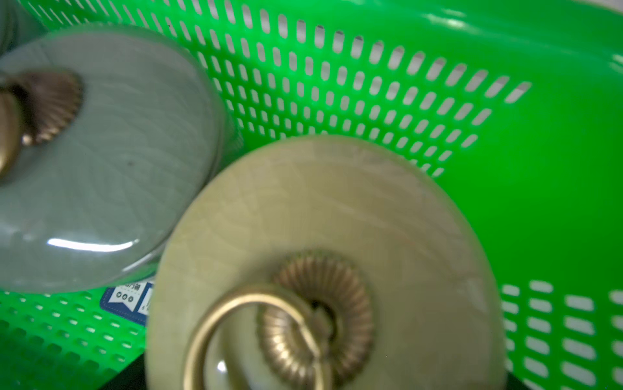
If this image were split down the middle into two tiles, which tile would hold the grey-green tea canister at (x=111, y=100), left or right?
Answer: left
Should the operator aim the camera further right or left to push the grey-green tea canister at (x=111, y=100) out of the frame sooner?
Answer: right
